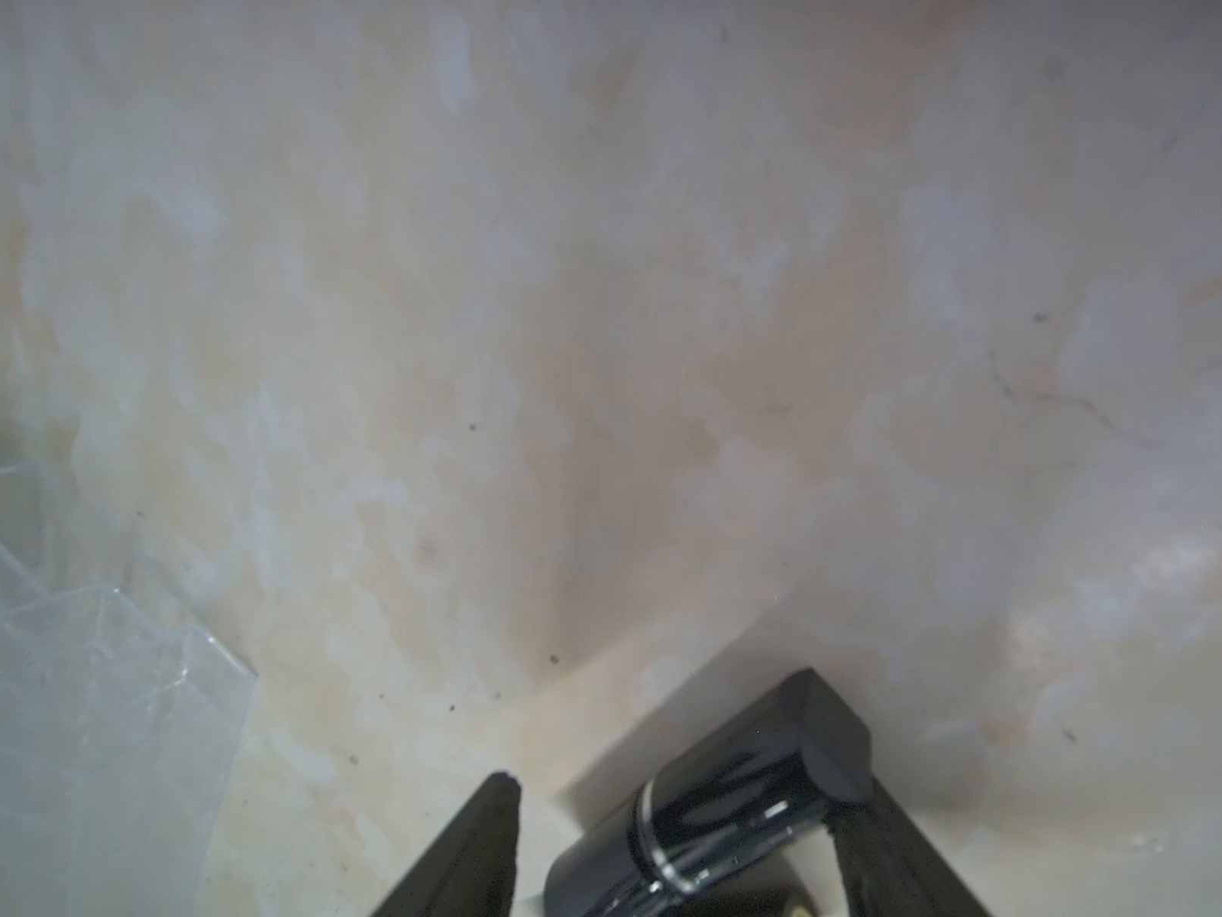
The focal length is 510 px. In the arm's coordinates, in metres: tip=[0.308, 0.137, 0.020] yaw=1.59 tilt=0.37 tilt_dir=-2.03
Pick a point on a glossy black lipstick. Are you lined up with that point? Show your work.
Glossy black lipstick: at (750, 762)
Where the gripper would land: (677, 782)
Error right in the image ≈ 0.014 m
Error up in the image ≈ 0.014 m
Image right, in the arm's axes = (cos(yaw), sin(yaw)) = (cos(1.59), sin(1.59)) = (-0.019, 1.000)
Image up, in the arm's axes = (-sin(yaw), cos(yaw)) = (-1.000, -0.019)
Move = error right * image right + error up * image up = 0.014 * (-0.019, 1.000) + 0.014 * (-1.000, -0.019) = (-0.014, 0.014) m
New position = tip + move = (0.308, 0.137) + (-0.014, 0.014) = (0.294, 0.151) m
Distance to move = sqrt((-0.014)^2 + 0.014^2) = 0.01980 m
Lined up (within 0.02 m)? 0.01980 < 0.02, so yes
